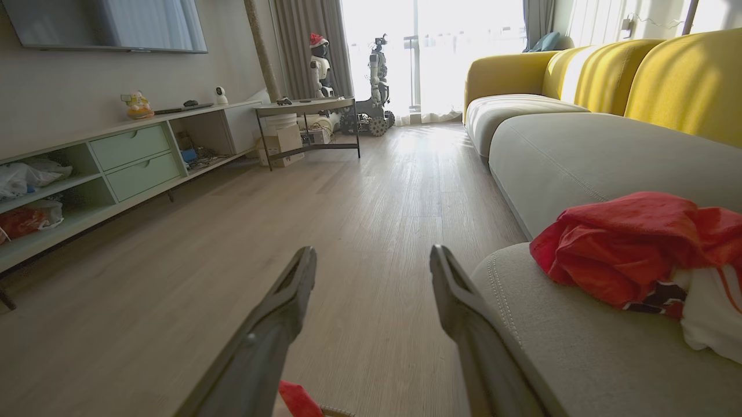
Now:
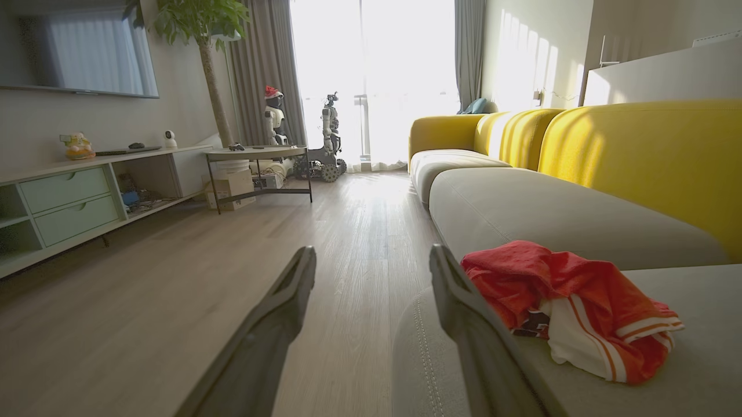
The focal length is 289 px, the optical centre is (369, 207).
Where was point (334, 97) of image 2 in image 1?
[382, 41]
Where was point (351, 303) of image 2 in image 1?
[403, 260]
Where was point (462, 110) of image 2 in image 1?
[530, 47]
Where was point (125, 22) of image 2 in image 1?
out of view
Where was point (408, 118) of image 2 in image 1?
[465, 60]
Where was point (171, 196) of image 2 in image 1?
[225, 153]
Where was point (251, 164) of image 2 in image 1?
[299, 120]
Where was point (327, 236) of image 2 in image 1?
[377, 193]
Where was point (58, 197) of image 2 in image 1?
[126, 155]
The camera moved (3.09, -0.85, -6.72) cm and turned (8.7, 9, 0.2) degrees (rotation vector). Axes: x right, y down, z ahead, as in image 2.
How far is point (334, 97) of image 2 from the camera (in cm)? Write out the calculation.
Same point in image 1: (382, 41)
Lens distortion: small
Without the rotation = (382, 41) rotated by (-8.7, -9, -0.2) degrees = (337, 94)
Shift in x = 337 - 334 = 3 px, too small to triangulate
Depth by eye ≈ 329.6 cm
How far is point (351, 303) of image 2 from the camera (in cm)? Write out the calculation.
Same point in image 1: (403, 260)
Lens distortion: small
Without the rotation = (403, 260) rotated by (-8.7, -9, -0.2) degrees = (358, 307)
Shift in x = 358 - 351 = 7 px, too small to triangulate
Depth by eye ≈ 107.9 cm
